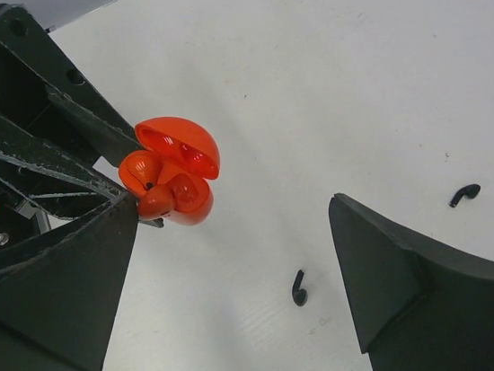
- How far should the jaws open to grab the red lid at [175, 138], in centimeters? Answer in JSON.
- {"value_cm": 2.1}
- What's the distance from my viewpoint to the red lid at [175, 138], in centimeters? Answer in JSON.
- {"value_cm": 15.9}
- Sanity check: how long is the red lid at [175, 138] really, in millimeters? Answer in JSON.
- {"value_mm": 42}
